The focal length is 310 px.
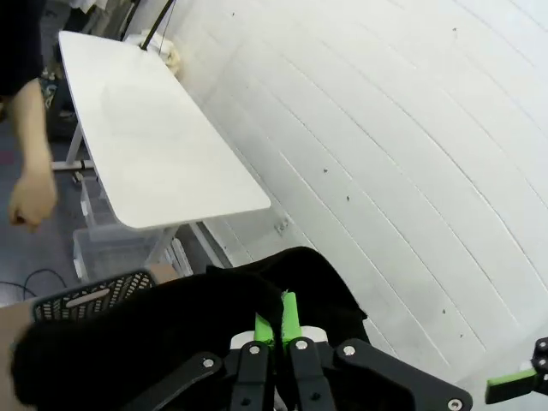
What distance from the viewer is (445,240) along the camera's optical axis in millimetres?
1184

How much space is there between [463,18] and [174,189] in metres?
1.352

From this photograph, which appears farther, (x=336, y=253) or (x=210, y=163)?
(x=336, y=253)

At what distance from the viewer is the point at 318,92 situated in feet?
4.765

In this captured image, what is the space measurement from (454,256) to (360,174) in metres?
0.572

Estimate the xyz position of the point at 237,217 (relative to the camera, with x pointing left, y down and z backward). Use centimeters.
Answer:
(21.4, 7.3, -186.6)

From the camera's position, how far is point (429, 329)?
1.251 m

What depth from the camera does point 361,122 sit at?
53.01 inches

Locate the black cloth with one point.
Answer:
(171, 335)

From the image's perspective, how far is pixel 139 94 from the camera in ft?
3.453

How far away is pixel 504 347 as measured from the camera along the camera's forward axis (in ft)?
3.352

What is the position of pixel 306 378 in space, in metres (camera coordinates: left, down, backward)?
(-0.010, 0.054, -0.086)

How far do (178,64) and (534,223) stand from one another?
91.75 inches

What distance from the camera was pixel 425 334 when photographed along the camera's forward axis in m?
1.262

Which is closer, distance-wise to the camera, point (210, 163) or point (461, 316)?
point (210, 163)

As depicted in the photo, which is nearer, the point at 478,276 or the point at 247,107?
the point at 478,276

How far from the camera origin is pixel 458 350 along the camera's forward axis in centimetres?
116.3

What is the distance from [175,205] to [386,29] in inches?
47.19
